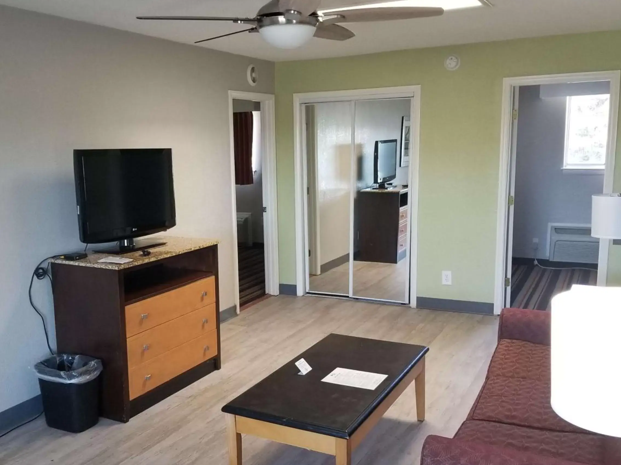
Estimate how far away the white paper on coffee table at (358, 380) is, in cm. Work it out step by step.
Edges: (321, 380), (387, 375)
Actual size ≈ 30.7 cm
Apparent size = √((387 - 321)² + (380 - 375)²) = 66 px
Focal length ≈ 620 px
Depth = focal length · actual size / apparent size = 620 · 30.7 / 66 = 288.4 cm
